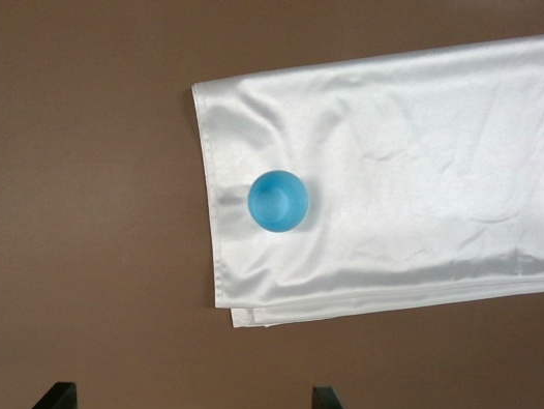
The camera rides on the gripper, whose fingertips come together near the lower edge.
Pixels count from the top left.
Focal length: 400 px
**Question:** The blue cup — how much sideways and how much up or down to line up? Answer in a sentence.
**Answer:** Move the gripper 0.078 m to the right and 0.096 m up.

**Question:** How far away from the viewer does the blue cup sit? Tell me briefly.
**Answer:** 0.479 m or so.

